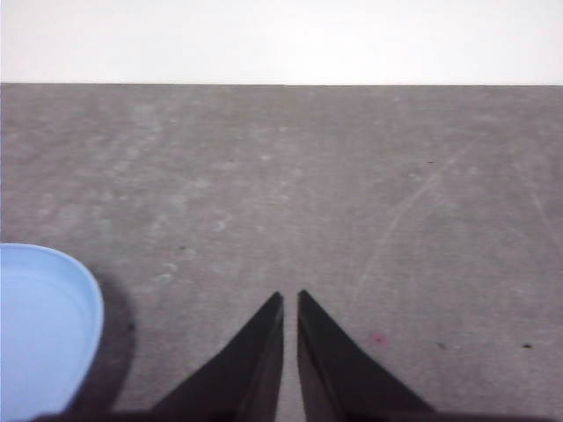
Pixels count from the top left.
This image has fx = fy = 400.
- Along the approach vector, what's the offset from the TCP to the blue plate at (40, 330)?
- Around 10.7 centimetres forward.
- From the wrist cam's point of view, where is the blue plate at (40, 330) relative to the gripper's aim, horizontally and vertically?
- That's 16.0 centimetres left and 9.3 centimetres down.
